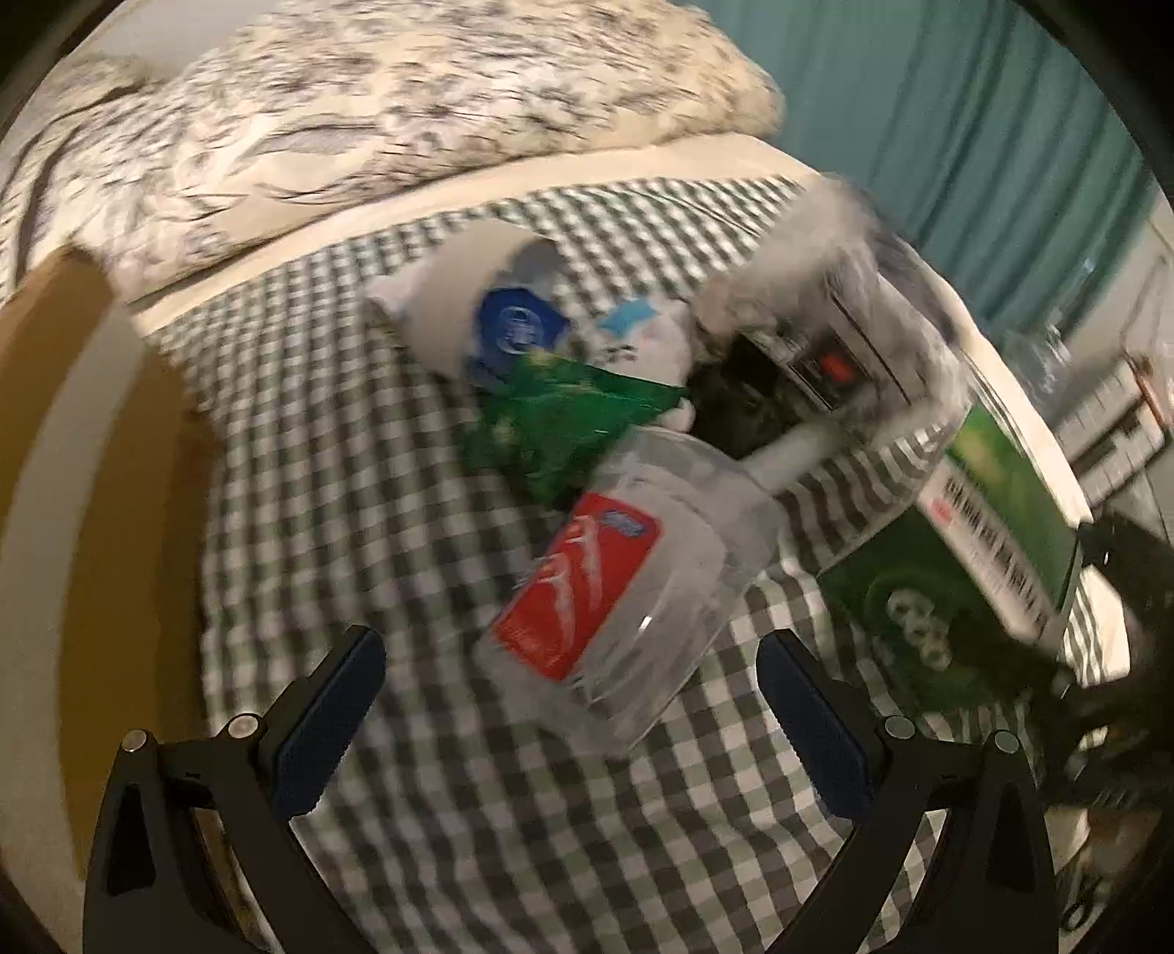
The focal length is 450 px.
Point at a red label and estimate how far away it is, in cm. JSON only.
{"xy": [605, 541], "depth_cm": 11.7}
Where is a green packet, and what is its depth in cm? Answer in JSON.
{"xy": [560, 412], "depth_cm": 16.5}
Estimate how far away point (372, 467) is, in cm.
19.4
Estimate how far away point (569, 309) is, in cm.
24.5
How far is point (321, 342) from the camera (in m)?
0.232
